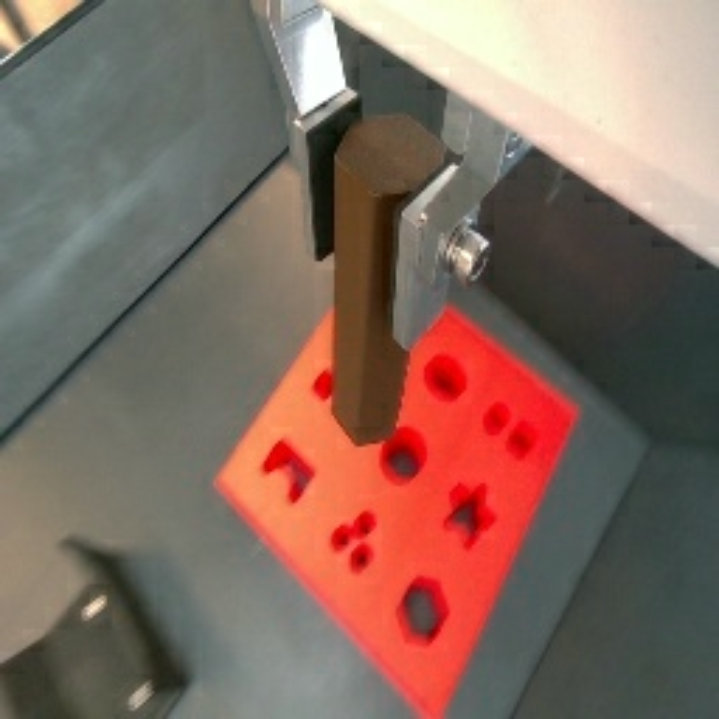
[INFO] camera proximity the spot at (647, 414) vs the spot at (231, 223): the spot at (647, 414)
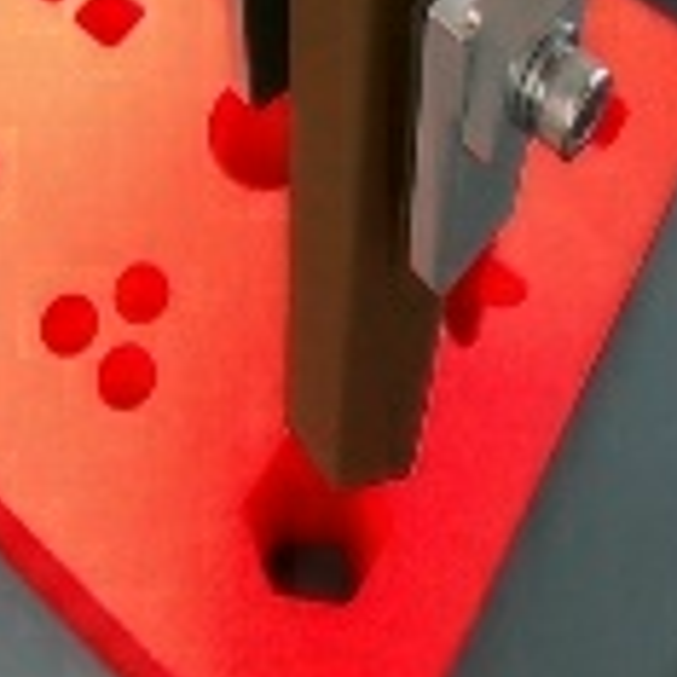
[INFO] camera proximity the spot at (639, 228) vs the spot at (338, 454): the spot at (338, 454)
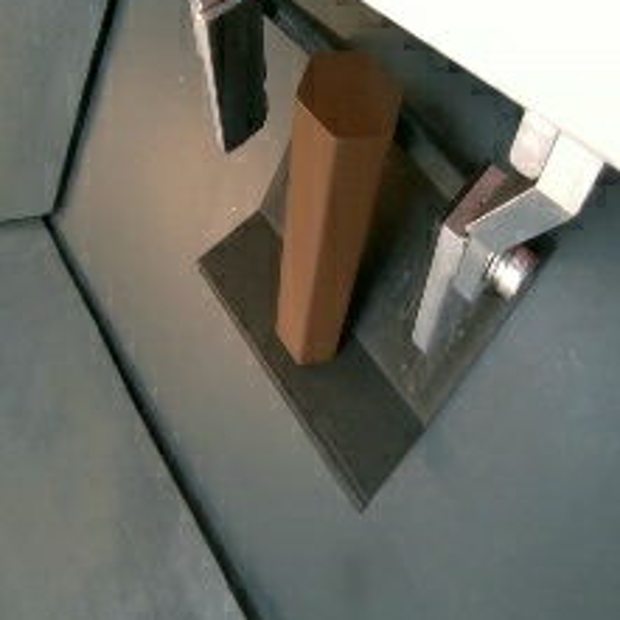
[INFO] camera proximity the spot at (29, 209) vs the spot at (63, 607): the spot at (63, 607)
